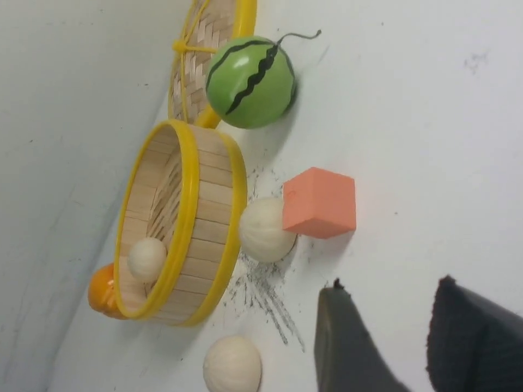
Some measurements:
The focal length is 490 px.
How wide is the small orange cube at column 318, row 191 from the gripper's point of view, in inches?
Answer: 2 inches
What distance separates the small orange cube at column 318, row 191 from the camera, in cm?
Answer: 32 centimeters
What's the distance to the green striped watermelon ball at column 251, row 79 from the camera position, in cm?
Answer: 39 centimeters
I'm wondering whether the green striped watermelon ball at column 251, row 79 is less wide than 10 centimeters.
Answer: Yes
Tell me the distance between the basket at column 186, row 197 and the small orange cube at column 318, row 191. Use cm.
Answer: 16 centimeters
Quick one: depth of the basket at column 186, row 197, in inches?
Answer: 18 inches
